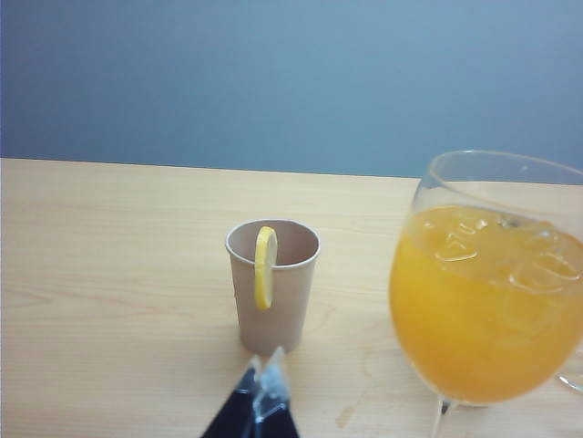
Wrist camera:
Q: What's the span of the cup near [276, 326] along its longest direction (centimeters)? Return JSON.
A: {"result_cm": 11.0}
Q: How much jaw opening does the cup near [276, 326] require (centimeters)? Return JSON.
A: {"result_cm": 6.0}
